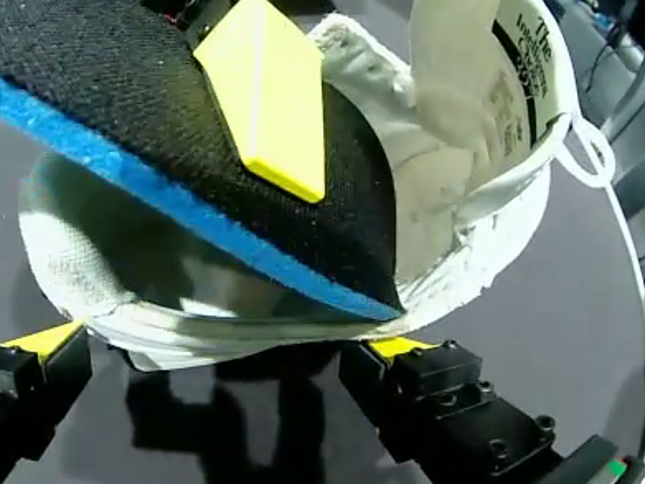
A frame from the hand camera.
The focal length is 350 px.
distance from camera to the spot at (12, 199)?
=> The camera is 16.8 cm from the spot at (12, 199).
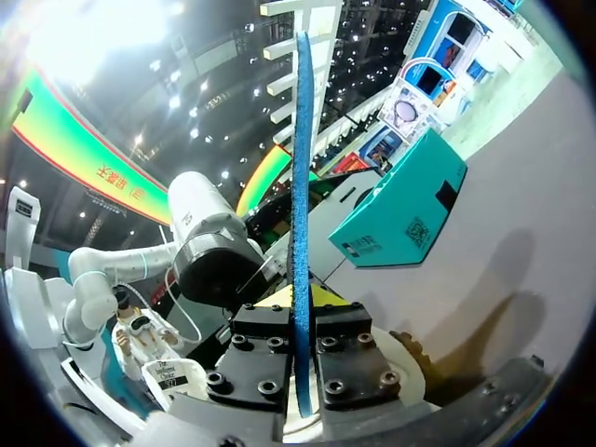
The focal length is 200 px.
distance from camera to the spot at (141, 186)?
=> The camera is 432.3 cm from the spot at (141, 186).
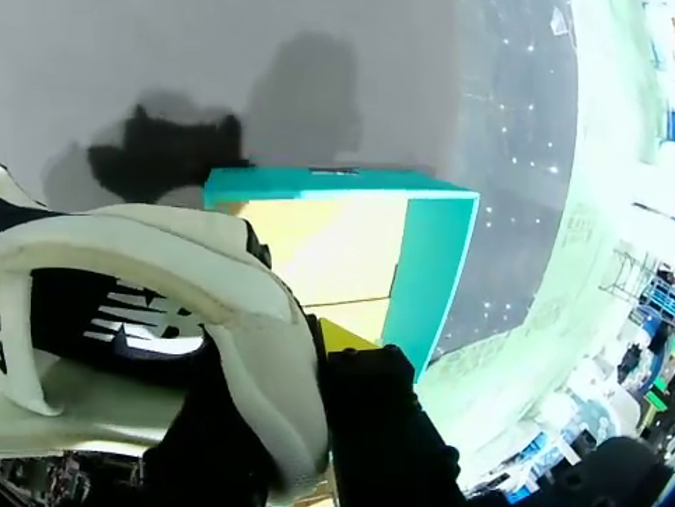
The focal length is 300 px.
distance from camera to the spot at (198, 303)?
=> The camera is 7.0 cm from the spot at (198, 303).
